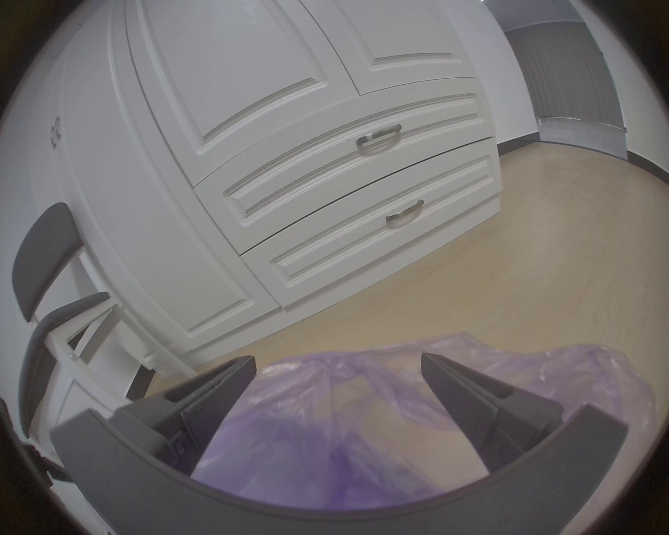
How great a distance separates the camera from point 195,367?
54.9 centimetres

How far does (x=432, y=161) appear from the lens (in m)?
0.36

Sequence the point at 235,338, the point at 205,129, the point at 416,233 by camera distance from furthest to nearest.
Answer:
1. the point at 235,338
2. the point at 416,233
3. the point at 205,129

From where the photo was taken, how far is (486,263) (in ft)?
1.22

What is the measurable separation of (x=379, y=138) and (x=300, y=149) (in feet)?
0.55

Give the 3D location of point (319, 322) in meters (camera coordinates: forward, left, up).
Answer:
(0.495, 0.042, -0.153)

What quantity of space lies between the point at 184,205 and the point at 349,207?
37.2 cm

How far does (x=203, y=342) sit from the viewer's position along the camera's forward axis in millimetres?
495

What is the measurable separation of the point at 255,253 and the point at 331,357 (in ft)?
0.97

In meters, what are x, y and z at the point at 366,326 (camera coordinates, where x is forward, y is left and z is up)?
(0.415, -0.076, -0.139)

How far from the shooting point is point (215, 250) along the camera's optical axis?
37.4 cm

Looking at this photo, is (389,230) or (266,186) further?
(389,230)

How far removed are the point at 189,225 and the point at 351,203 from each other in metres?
0.37

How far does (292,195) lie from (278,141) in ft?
0.37

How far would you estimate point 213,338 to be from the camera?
1.622 ft

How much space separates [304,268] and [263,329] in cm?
25.5

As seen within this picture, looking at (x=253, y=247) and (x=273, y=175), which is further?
(x=253, y=247)

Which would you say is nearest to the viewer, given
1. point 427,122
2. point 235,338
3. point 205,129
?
point 205,129

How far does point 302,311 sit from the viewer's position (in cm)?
51.7

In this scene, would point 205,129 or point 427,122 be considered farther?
point 427,122

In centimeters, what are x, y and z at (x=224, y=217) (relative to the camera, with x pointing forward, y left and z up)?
(34.6, 23.8, 10.9)

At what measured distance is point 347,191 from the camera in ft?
1.22

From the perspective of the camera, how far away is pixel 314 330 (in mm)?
480
